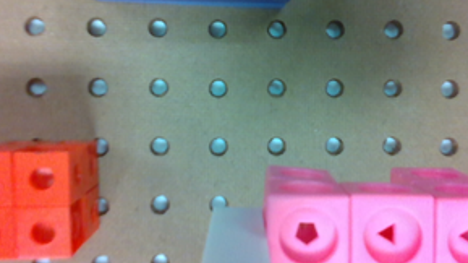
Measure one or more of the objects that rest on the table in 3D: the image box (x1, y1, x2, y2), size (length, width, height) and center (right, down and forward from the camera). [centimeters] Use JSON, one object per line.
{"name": "orange cube block", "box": [13, 141, 99, 208], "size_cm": [2.1, 2.0, 3.8], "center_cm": [-6.7, 1.3, 19.8]}
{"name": "orange cube block", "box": [81, 187, 100, 239], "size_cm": [1.7, 0.2, 2.0], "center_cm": [-5.8, 3.2, 21.0]}

